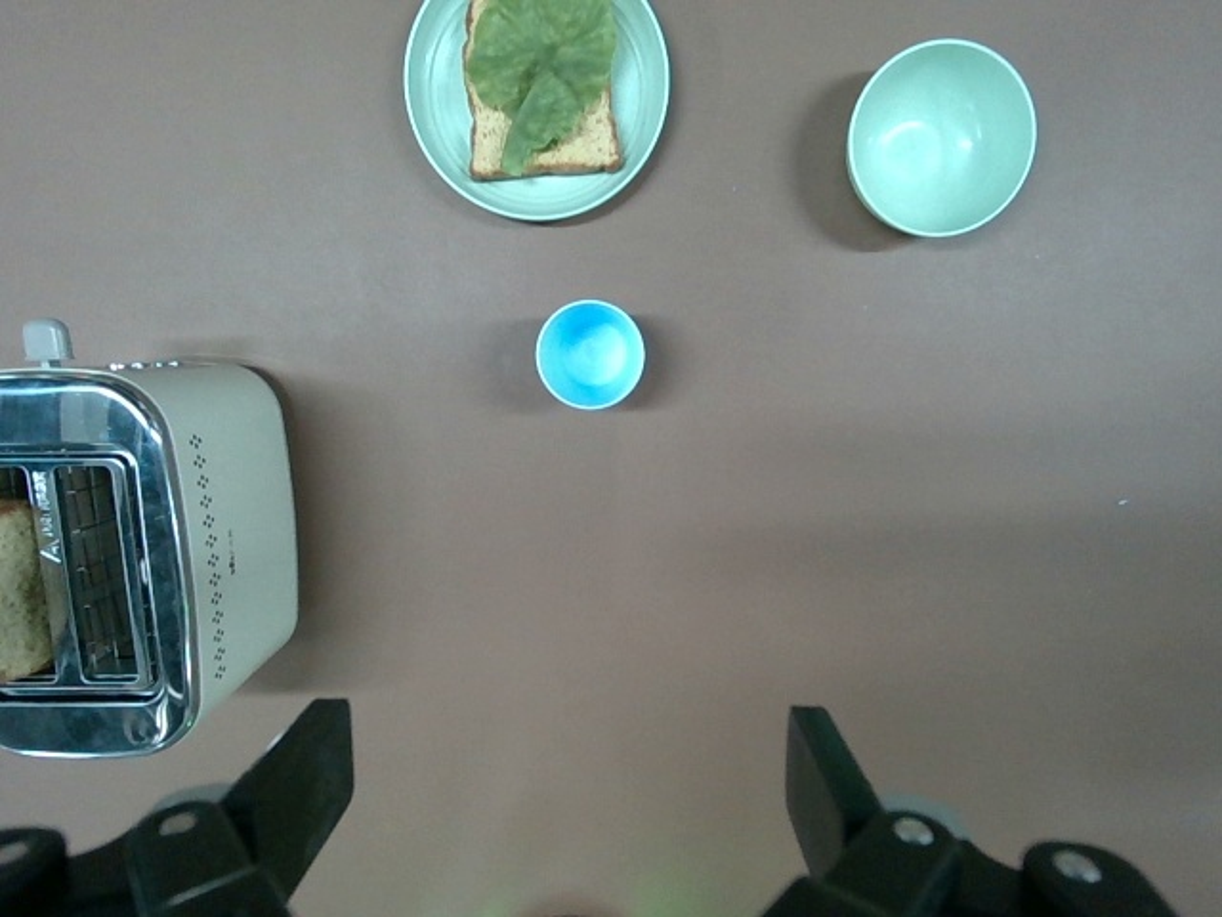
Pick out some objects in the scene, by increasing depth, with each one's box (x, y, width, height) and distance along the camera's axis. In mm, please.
1. silver toaster: [0, 319, 298, 438]; 448 mm
2. bread slice: [0, 499, 53, 183]; 457 mm
3. green lettuce leaf: [466, 0, 151, 176]; 541 mm
4. bread slice: [462, 0, 160, 181]; 556 mm
5. mint green plate: [405, 0, 265, 222]; 564 mm
6. mint green bowl: [848, 38, 189, 199]; 568 mm
7. small blue cup: [537, 300, 108, 111]; 597 mm

